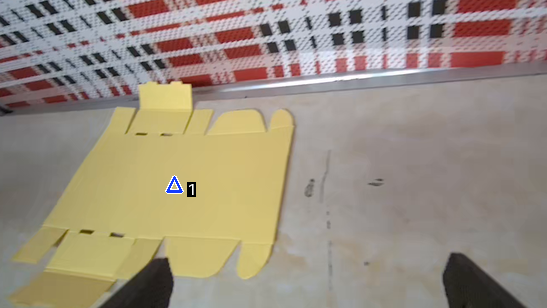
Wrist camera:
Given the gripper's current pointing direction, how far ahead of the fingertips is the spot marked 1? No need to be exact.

24 centimeters

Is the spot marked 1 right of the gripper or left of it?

left

